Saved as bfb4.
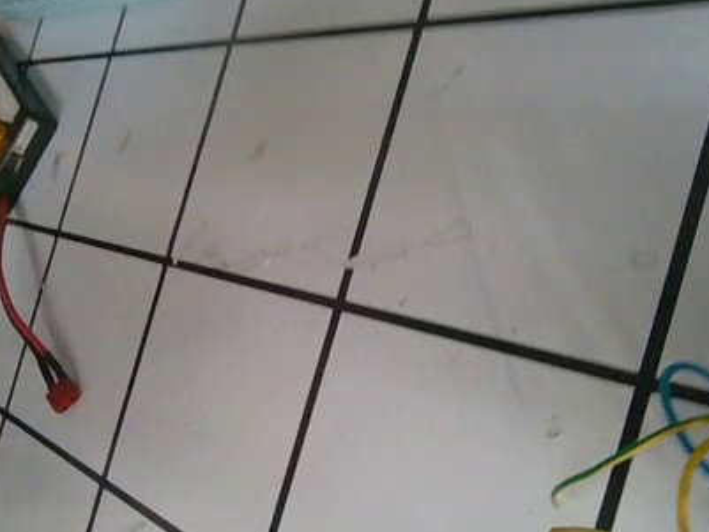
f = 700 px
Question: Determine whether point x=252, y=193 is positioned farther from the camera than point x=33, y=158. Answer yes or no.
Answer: No

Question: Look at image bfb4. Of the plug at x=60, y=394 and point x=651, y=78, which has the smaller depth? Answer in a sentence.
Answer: Point x=651, y=78 is nearer the lens.

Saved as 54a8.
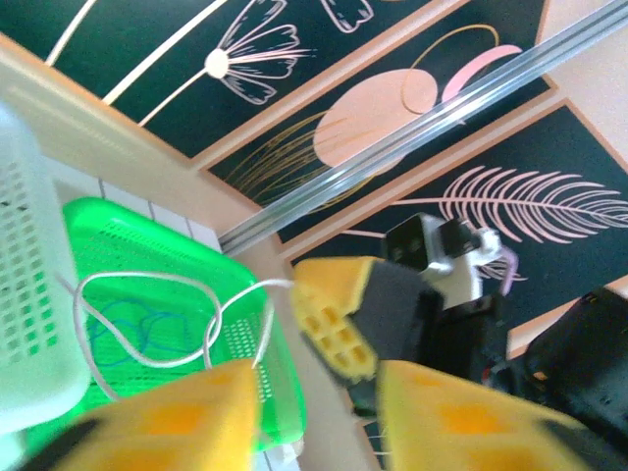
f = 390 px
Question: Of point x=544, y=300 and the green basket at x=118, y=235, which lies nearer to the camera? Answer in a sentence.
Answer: The closer one is the green basket at x=118, y=235.

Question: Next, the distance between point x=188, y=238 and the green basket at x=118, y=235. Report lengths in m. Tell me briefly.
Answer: Roughly 0.095 metres in a straight line.

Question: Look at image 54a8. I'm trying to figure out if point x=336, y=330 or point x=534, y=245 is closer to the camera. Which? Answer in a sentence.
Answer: Point x=336, y=330 is the nearer one.

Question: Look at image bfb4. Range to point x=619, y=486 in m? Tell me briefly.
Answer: 0.172 metres from the camera.

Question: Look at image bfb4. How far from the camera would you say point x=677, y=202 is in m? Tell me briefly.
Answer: Estimated at 0.182 metres.

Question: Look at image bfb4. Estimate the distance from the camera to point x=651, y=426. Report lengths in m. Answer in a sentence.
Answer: It's about 0.171 metres away.

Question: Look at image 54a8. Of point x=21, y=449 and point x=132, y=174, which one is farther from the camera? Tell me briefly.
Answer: point x=132, y=174

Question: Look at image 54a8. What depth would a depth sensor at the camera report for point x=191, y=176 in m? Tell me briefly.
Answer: 0.646 metres or so.

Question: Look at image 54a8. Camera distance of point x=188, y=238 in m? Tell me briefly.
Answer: Somewhere near 0.500 metres.

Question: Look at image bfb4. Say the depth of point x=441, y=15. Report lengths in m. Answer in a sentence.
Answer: The camera is 0.242 metres from point x=441, y=15.

